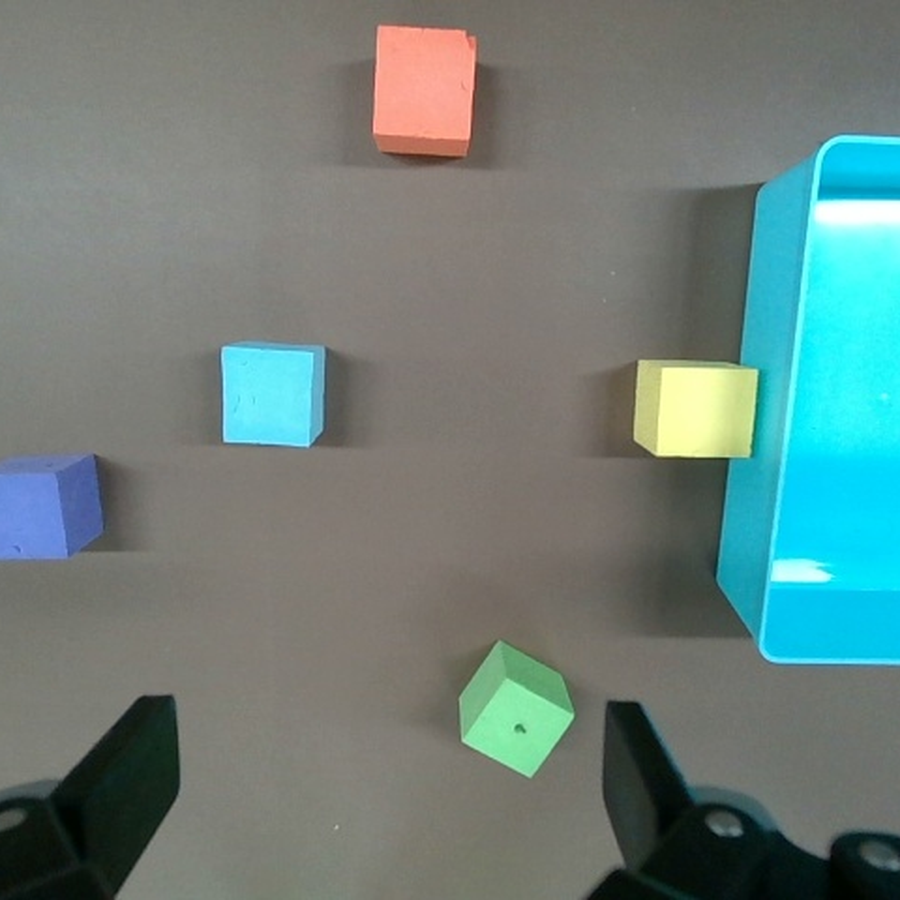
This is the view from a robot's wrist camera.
Is the blue block @ (34, 505) sitting left or right of the fingertips? Answer: Left.
Is the resting block @ (518, 711) sitting left or right of the fingertips? Answer: Right.
